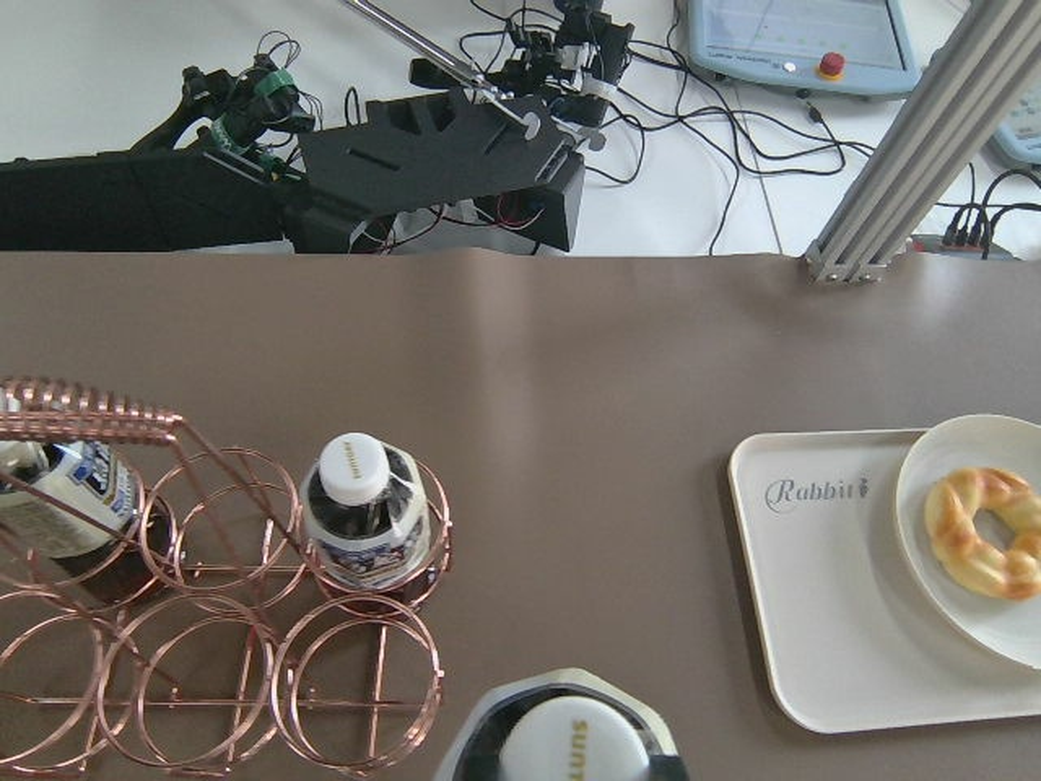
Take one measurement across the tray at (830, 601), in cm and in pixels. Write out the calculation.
Physical size ≈ 21.9 cm
Edge pixels: (856, 432), (913, 724)
Size in the image = √((913 − 856)² + (724 − 432)²) = 298 px
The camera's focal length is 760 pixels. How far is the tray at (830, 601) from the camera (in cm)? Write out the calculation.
Distance = focal length × physical size / size in the image = 760 × 21.9 / 298 = 55.9 cm
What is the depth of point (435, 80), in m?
0.862
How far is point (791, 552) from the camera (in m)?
0.567
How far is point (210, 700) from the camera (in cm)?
48.4
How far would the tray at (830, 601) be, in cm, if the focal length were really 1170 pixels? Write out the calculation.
Distance = focal length × physical size / size in the image = 1170 × 21.9 / 298 = 86.0 cm
